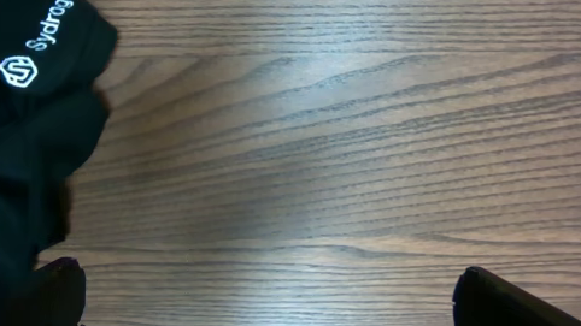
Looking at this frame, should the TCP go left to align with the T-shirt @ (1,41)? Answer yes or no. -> yes
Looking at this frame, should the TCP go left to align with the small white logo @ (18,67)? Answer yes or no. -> yes
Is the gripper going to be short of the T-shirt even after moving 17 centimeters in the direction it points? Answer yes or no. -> no
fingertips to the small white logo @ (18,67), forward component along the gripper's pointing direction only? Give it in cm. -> approx. 12.2 centimeters
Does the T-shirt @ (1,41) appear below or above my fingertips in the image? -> above
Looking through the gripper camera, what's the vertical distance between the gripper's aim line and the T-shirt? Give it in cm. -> 3.2 centimeters up
